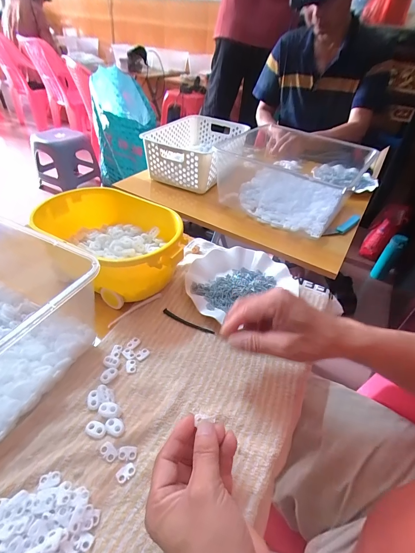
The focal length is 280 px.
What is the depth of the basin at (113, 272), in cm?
47.0
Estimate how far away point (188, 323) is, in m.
0.421
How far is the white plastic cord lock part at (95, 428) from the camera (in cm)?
30.9
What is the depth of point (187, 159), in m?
0.771
